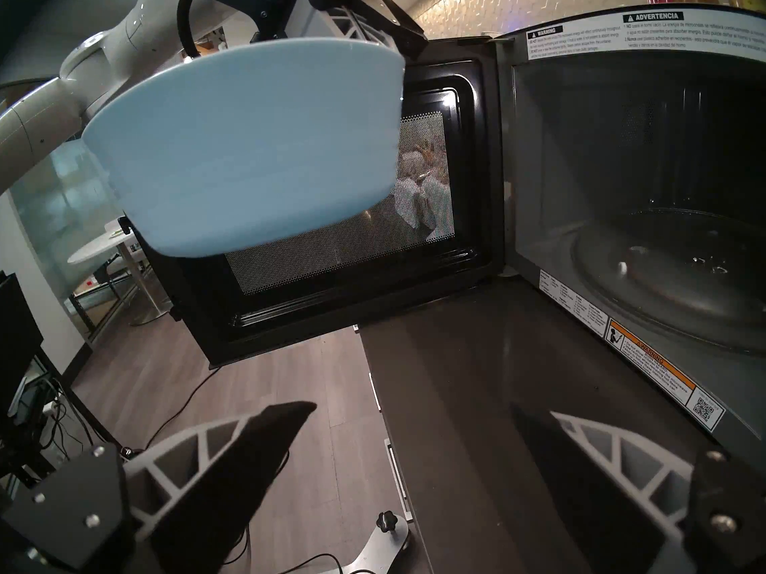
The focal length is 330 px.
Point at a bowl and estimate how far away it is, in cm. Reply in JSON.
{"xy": [242, 149], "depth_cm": 7.3}
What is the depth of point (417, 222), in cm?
40.4
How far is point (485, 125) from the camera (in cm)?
35.1
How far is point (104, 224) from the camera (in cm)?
279.4
